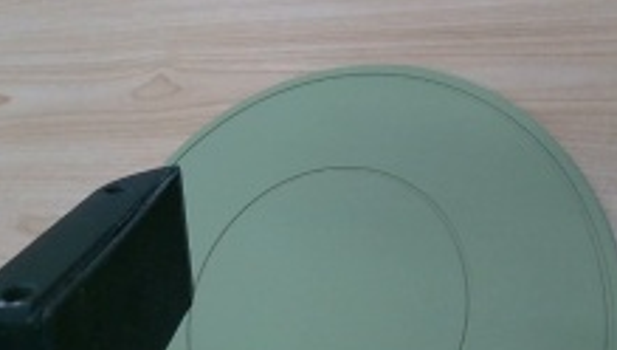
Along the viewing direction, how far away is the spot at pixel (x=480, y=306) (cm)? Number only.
15.6
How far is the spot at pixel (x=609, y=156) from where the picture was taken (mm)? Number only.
163
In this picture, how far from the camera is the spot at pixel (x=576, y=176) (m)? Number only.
0.160
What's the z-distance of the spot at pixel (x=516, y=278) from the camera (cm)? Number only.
15.5
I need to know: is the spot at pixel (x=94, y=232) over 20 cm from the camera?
No.
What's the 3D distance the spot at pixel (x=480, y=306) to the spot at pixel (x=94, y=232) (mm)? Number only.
108
